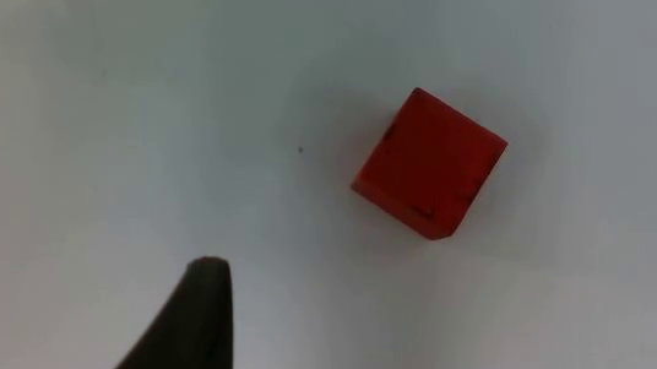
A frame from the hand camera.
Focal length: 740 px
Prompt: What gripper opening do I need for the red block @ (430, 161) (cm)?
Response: 4.8 centimeters or so.

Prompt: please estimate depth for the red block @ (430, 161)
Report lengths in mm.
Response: Roughly 337 millimeters.

